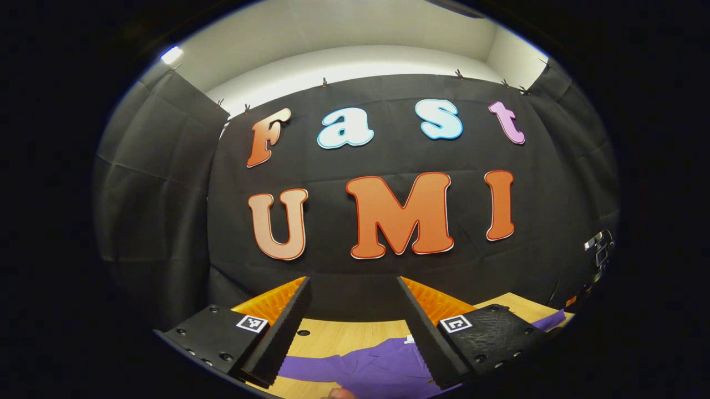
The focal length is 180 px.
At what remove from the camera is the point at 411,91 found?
0.637 meters

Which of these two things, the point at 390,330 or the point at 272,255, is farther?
the point at 272,255

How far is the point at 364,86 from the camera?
69.0cm

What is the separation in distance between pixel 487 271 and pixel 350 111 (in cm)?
94.1

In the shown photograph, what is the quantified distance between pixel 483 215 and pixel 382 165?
1.391 feet

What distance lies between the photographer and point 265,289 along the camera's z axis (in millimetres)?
662

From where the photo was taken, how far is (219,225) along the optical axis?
721 mm

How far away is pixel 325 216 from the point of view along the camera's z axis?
0.631 meters

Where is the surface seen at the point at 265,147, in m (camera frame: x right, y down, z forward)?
(-0.444, -0.312, 0.756)

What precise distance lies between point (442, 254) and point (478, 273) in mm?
192

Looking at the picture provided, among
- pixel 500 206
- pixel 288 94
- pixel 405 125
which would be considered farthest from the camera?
pixel 288 94

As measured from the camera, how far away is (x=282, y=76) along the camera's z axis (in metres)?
0.841

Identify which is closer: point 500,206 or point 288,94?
point 500,206

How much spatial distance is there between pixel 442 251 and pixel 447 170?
12.74 inches

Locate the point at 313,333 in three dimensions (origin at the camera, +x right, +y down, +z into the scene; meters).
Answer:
(-0.170, 0.593, 0.515)

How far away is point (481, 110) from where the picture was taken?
548 mm

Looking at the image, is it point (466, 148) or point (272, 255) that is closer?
point (466, 148)

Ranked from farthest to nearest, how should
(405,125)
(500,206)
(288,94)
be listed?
(288,94) > (405,125) > (500,206)

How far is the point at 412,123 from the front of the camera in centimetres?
61.6

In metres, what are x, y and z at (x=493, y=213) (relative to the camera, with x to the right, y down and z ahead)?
(0.496, 0.042, 0.501)

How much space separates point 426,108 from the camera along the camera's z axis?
0.606 meters

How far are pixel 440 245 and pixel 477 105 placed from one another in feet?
2.408

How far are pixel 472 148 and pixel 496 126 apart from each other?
0.230 metres
